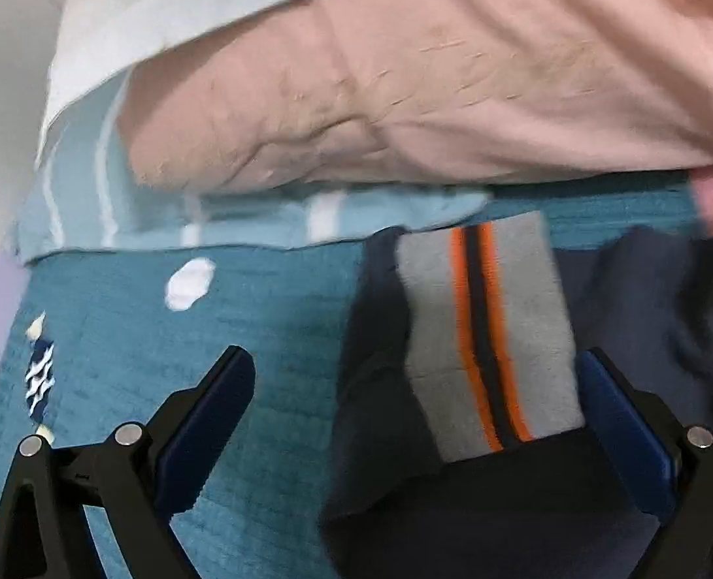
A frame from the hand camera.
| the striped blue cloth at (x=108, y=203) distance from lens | 25 cm |
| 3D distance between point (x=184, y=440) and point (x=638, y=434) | 10 cm |
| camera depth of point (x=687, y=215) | 10 cm |
